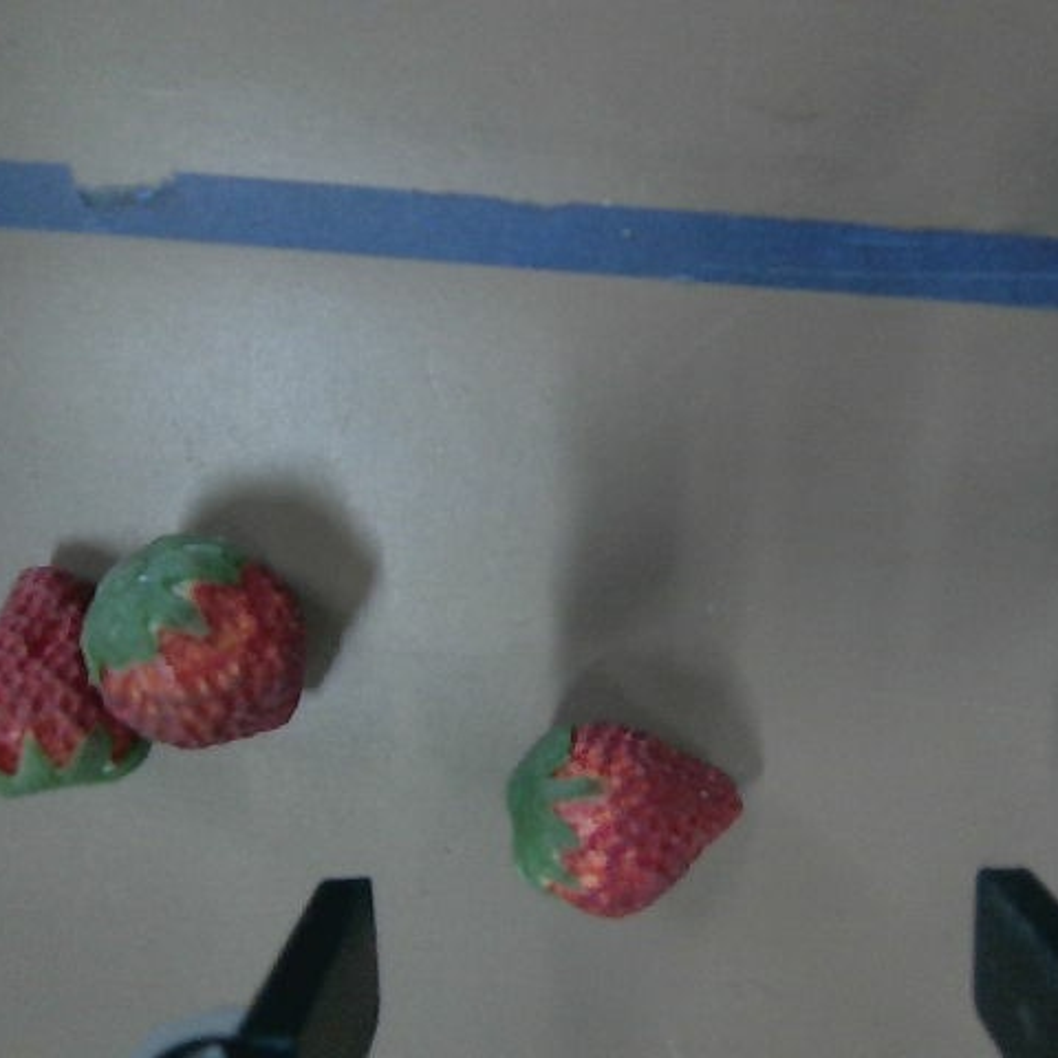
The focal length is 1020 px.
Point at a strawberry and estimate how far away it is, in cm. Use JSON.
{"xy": [616, 810], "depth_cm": 15.9}
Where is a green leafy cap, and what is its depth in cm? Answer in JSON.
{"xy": [144, 594], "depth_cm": 15.1}
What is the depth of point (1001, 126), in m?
0.137
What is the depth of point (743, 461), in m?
0.159
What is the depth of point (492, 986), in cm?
20.7
